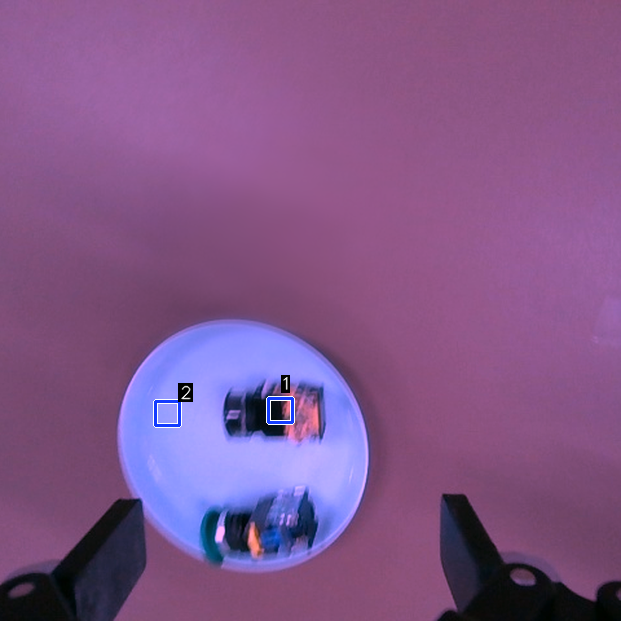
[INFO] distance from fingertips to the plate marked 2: 9.5 in
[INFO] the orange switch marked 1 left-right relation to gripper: Left
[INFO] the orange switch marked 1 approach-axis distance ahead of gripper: 6.7 in
